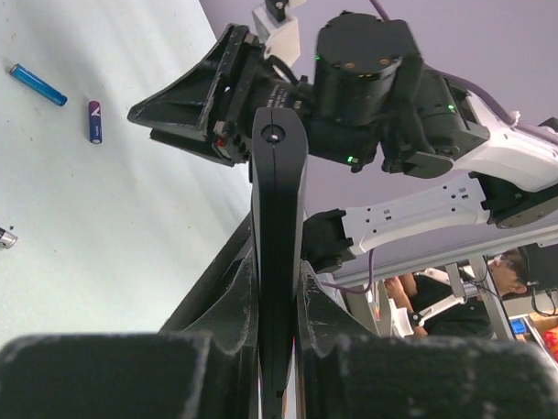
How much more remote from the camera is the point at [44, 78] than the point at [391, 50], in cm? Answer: 8.1
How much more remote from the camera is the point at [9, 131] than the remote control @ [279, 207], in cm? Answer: 18.3
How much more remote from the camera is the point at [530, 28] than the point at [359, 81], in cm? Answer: 42.8
